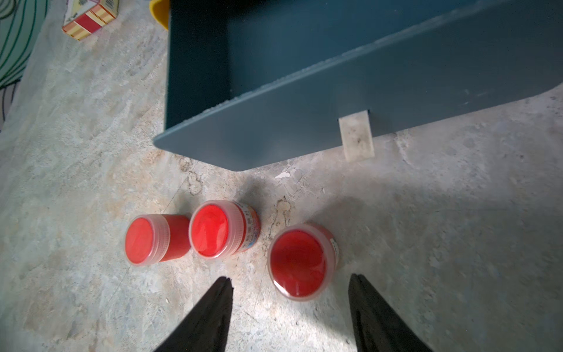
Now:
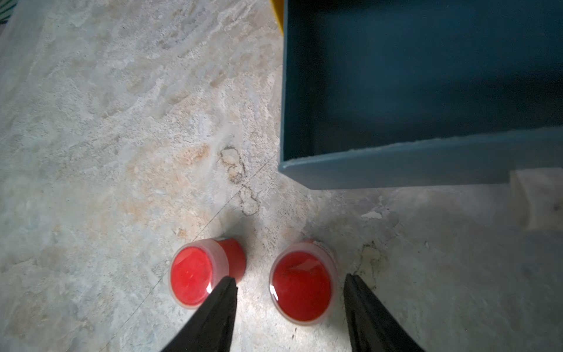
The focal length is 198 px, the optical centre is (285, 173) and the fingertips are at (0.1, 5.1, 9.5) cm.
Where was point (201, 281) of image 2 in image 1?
[145, 243]
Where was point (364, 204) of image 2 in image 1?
[277, 168]
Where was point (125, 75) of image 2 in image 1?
[104, 102]
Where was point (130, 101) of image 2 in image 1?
[108, 122]
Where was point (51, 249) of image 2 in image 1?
[55, 253]
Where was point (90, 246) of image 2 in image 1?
[83, 244]
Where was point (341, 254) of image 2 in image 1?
[262, 212]
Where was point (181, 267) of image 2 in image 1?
[131, 236]
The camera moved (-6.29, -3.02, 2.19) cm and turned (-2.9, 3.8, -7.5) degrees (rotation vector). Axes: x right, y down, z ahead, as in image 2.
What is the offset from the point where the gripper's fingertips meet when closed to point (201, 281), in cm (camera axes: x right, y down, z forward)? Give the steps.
Same point in image 1: (145, 243)
Lens distortion: small
With the camera's turn undone = (145, 243) rotated by (2.9, -3.8, 7.5) degrees = (119, 215)
Parallax in x = 119 − 201 = -82 px
Pixels from centre = 119 − 285 = -166 px
Depth = (focal length × move right − pixels from centre × move ahead) ÷ parallax = (198 × (-6.29) − (-166) × 2.19) ÷ (-82) = (-1245.42 − (-363.54)) ÷ (-82) = -881.88 ÷ (-82) = 10.8 cm
Right of the camera ≈ -4.6 cm
Down from the camera ≈ 5.5 cm
Offset = (right, down, depth) − fingertips = (-4.6, 5.5, 10.8) − (0.1, 5.1, 9.5) = (-4.7, 0.4, 1.3) cm
Would the fingertips close on that exact spot? maybe
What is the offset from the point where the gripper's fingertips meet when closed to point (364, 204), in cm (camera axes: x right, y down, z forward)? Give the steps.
Same point in image 1: (277, 168)
Lens distortion: small
With the camera's turn undone = (277, 168) rotated by (2.9, -3.8, 7.5) degrees = (265, 156)
Parallax in x = 265 − 364 = -99 px
Pixels from centre = 265 − 285 = -20 px
Depth = (focal length × move right − pixels from centre × move ahead) ÷ parallax = (198 × (-6.29) − (-20) × 2.19) ÷ (-99) = (-1245.42 − (-43.8)) ÷ (-99) = -1201.62 ÷ (-99) = 12.1 cm
Right of the camera = (x − centre x) × depth ÷ focal length = (364 − 285) × 12.1 ÷ 198 = 4.8 cm
Down from the camera = (y − centre y) × depth ÷ focal length = (204 − 173) × 12.1 ÷ 198 = 1.9 cm
Offset = (right, down, depth) − fingertips = (4.8, 1.9, 12.1) − (0.1, 5.1, 9.5) = (4.7, -3.2, 2.6) cm
Would the fingertips close on that exact spot? no
